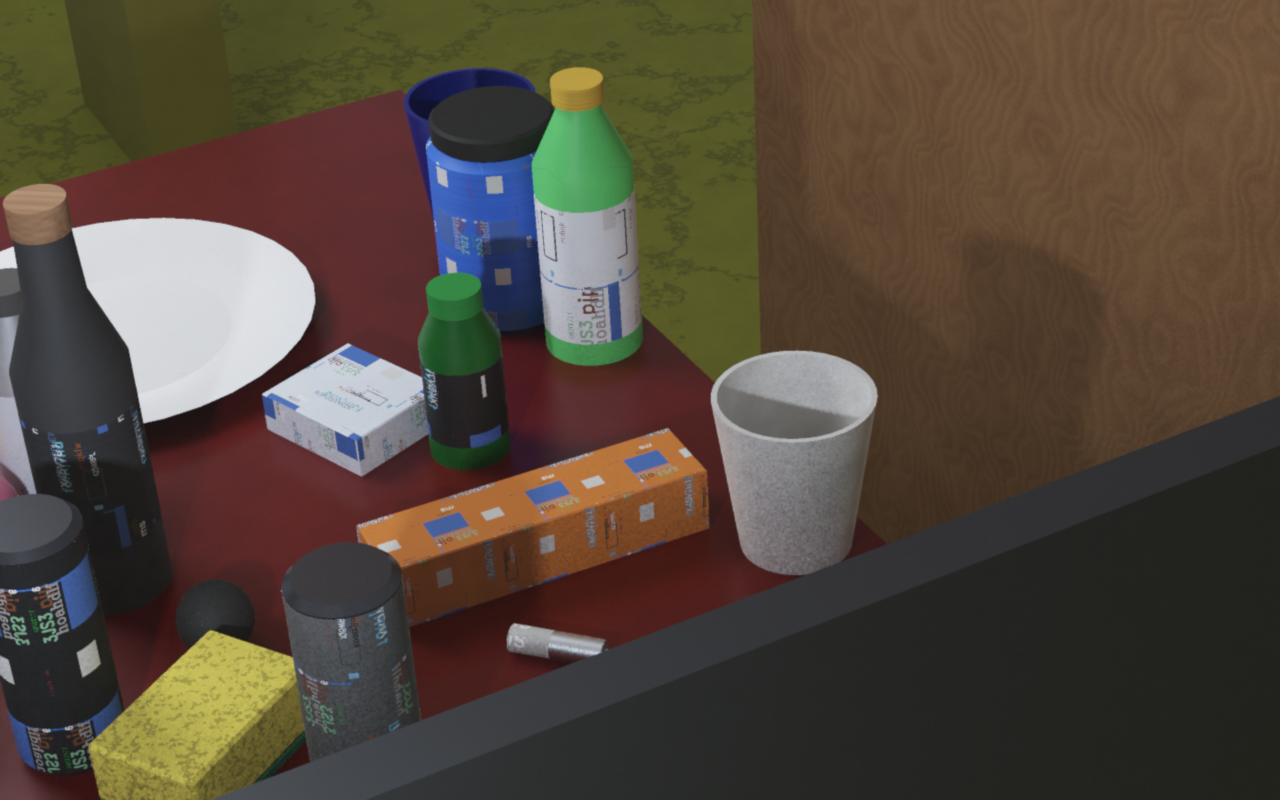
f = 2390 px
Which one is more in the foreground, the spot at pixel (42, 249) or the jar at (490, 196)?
the spot at pixel (42, 249)
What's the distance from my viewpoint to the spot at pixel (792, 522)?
1.226 meters
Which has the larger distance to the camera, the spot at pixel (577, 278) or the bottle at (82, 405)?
the spot at pixel (577, 278)
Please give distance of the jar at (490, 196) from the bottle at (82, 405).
0.317 meters
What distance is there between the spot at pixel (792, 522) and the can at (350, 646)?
0.280 meters
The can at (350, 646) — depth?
1.040 meters
